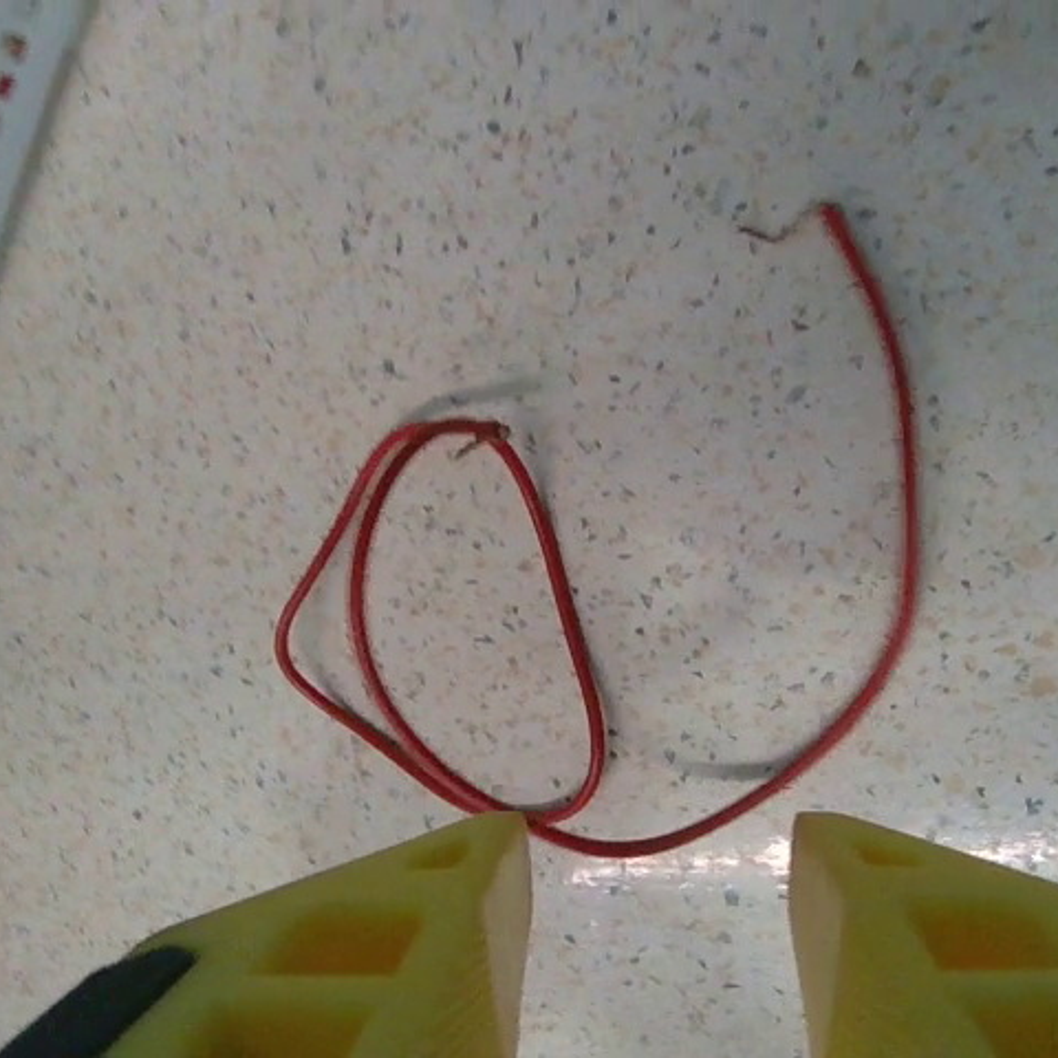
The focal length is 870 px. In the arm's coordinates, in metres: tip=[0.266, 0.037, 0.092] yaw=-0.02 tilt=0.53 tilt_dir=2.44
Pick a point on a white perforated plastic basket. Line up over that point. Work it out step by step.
White perforated plastic basket: pixel (5, 49)
Spot straight below the gripper: (836, 658)
Error right in the image ≈ -0.200 m
Error up in the image ≈ 0.140 m
Image right, in the arm's axes = (cos(yaw), sin(yaw)) = (cos(-0.02), sin(-0.02)) = (1.000, -0.020)
Image up, in the arm's axes = (-sin(yaw), cos(yaw)) = (0.020, 1.000)
Move = error right · image right + error up · image up = -0.200 · (1.000, -0.020) + 0.140 · (0.020, 1.000) = (-0.197, 0.144) m
Target = tip + move = (0.266, 0.037) + (-0.197, 0.144) = (0.069, 0.181) m
Length of the move = √((-0.197)² + 0.144²) = 0.244 m
Lined up to begin with (within 0.02 m)? 0.244 ≥ 0.02, so no
